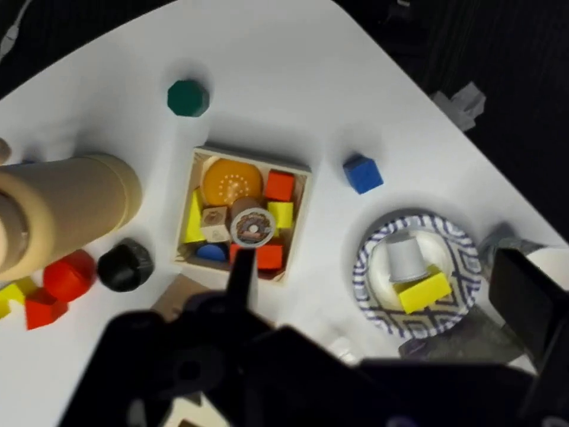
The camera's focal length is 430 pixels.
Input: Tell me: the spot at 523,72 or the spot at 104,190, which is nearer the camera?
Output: spot at 104,190
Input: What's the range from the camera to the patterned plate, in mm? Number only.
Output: 519
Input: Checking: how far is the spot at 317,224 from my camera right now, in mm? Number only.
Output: 539
